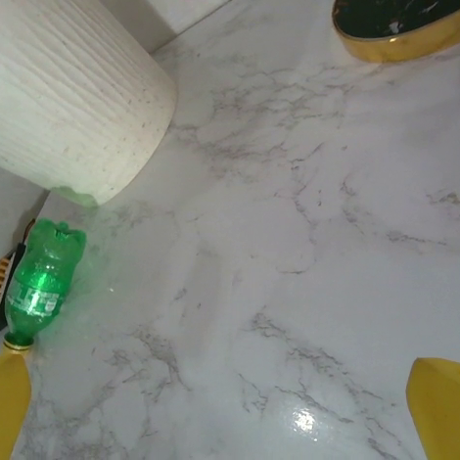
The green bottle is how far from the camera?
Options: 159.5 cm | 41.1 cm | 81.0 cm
41.1 cm

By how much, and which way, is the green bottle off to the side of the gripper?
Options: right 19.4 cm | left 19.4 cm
left 19.4 cm

